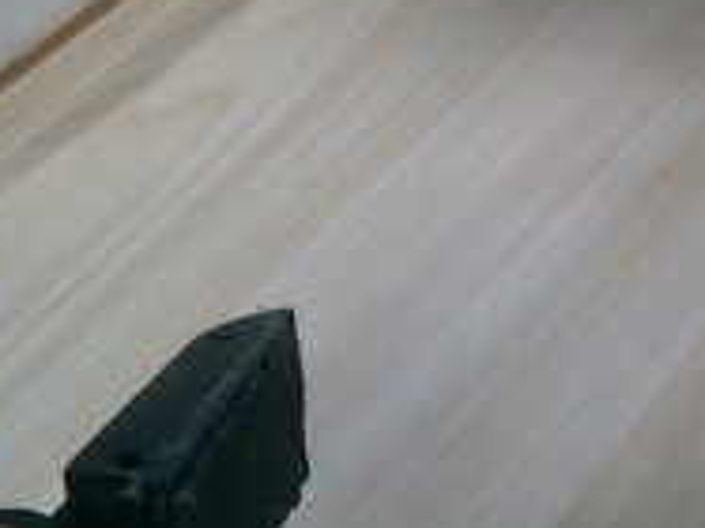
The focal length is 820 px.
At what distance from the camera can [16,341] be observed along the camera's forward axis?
191 mm

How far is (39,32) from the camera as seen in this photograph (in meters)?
0.227

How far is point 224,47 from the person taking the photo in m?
0.228

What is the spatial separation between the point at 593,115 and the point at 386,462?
0.098 m

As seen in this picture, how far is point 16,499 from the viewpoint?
0.560 feet

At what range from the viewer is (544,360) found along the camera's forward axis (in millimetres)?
164

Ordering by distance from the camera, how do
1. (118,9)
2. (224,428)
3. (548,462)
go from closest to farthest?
(224,428) → (548,462) → (118,9)

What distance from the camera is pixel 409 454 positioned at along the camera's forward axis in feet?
0.523

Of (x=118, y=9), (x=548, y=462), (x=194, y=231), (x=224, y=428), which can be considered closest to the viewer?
(x=224, y=428)

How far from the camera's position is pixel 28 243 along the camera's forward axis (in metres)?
0.204

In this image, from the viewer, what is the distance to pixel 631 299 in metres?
0.168

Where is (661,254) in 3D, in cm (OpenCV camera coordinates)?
(6.8, -0.2, 17.2)

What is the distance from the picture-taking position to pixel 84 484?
0.228 ft

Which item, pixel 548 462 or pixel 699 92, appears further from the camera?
pixel 699 92

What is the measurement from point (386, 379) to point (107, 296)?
0.066m

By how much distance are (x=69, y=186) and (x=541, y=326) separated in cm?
11.7

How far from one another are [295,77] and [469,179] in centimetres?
5.6

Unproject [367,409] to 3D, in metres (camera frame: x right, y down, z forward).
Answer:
(0.004, 0.029, 0.166)

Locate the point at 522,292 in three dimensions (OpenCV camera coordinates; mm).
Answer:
(37, 6, 174)

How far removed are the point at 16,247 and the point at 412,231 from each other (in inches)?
3.56

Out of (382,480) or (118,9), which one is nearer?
(382,480)
